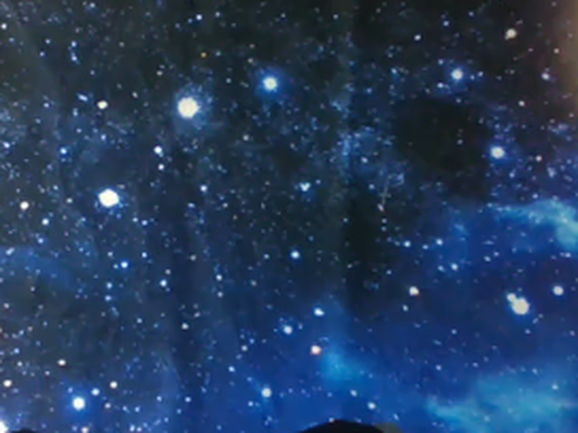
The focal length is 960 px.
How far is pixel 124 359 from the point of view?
427mm

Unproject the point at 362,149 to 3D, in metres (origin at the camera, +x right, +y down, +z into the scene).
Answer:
(0.033, -0.030, 0.435)

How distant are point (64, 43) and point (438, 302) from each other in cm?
20.4

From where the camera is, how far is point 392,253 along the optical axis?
439 mm

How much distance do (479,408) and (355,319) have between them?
0.225 feet

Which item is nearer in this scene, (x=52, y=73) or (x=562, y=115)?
(x=52, y=73)

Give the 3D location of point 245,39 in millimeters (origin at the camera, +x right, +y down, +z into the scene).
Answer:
(-19, -79, 426)

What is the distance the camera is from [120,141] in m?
0.421

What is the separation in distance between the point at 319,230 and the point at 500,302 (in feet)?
0.288

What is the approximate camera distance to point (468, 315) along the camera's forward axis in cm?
44.5

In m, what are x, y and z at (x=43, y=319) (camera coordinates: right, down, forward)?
(-0.109, 0.046, 0.421)

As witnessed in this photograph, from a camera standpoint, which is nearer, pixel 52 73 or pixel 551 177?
pixel 52 73

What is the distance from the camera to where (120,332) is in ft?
1.397

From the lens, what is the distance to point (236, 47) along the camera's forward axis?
42.5 centimetres

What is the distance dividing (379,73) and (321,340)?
0.403 feet

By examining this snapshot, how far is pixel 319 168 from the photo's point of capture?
0.433m

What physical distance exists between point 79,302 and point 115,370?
0.113 feet

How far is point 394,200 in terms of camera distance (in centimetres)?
43.8

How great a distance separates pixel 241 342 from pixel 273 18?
146 millimetres

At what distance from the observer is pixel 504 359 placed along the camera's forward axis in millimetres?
448
